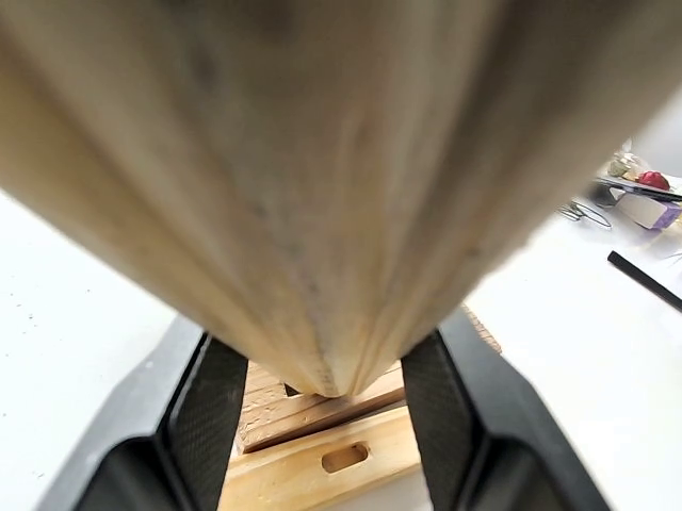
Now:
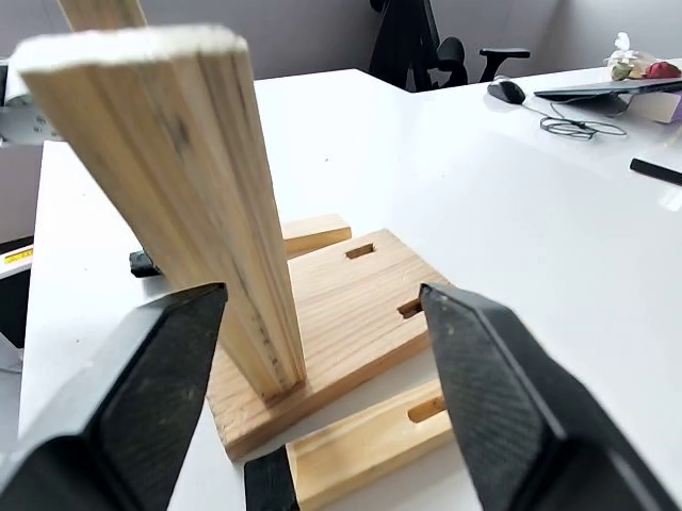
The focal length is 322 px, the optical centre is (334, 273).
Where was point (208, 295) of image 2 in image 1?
on the gripper
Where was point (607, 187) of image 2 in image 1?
[584, 270]
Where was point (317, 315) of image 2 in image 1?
hidden
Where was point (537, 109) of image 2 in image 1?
hidden
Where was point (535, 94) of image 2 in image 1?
hidden
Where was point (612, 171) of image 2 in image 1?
[591, 258]
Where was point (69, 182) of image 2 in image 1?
hidden
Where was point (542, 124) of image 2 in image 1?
hidden
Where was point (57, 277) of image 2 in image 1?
out of view
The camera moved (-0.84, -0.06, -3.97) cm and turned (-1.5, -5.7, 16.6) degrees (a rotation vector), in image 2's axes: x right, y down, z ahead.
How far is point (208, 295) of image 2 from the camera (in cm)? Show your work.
Same point in image 1: it moves with the camera, so can't triangulate
Estimated depth ≈ 8.7 cm
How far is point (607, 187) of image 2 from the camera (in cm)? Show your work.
Same point in image 1: (584, 270)
Lens distortion: small
Corrected for the turn = (584, 270) rotated by (1.5, 5.7, -16.6) degrees = (626, 178)
Disparity in x = 626 - 607 = 19 px
Pixels from centre = 626 - 334 = 292 px
Depth = (focal length × move right - pixels from centre × move ahead) / disparity = (322 × (-0.84) - 292 × (-3.97)) / 19 = (-270.48 - (-1159.24)) / 19 = 888.76 / 19 = 46.8 cm
